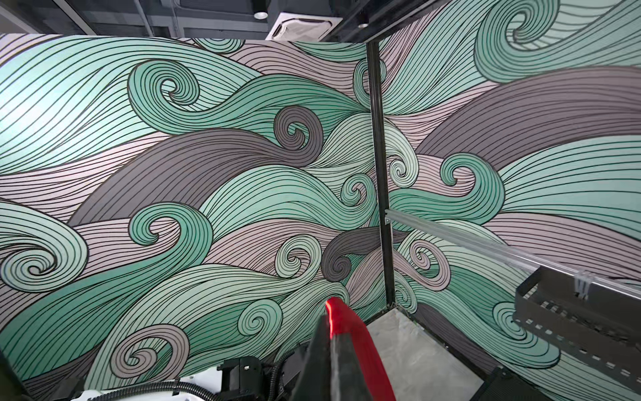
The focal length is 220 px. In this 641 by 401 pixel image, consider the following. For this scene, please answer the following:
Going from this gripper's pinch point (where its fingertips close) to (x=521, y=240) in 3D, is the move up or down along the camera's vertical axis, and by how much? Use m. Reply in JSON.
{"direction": "down", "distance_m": 0.040}

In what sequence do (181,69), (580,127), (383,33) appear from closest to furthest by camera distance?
(580,127)
(181,69)
(383,33)

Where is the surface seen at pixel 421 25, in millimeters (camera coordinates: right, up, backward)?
(258, 437, -612)

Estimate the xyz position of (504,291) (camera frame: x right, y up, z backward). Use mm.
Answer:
(459, -224, -579)

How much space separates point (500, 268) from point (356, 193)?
1.501ft

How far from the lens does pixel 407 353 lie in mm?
783

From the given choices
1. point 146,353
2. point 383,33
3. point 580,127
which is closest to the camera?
point 580,127

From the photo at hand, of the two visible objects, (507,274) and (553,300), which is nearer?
(553,300)

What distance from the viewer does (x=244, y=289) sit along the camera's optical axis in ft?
2.241

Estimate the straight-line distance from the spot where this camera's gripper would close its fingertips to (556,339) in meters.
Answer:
0.493

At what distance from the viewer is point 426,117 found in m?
0.659

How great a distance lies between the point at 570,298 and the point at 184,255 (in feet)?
2.832

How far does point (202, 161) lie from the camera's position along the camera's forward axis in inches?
22.53

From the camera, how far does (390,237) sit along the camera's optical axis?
90.2cm

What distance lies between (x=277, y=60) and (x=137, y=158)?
1.362 feet

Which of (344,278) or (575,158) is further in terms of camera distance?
(344,278)

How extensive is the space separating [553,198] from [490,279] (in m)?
0.252

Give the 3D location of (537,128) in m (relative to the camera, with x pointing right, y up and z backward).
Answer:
(0.424, 0.130, -0.451)

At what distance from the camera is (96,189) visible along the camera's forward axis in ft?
1.599

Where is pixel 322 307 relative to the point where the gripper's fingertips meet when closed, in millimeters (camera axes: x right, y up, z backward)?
(-16, -331, -750)

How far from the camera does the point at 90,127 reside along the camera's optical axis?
0.469 metres

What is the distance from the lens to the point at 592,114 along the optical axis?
38.6cm

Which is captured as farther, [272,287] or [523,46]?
[272,287]

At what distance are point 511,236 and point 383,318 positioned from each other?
0.594 metres

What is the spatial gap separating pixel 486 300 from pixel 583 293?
0.222 metres

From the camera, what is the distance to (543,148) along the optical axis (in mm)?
452

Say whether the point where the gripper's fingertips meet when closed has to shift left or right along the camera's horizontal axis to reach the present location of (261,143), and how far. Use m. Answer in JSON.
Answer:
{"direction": "left", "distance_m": 0.185}
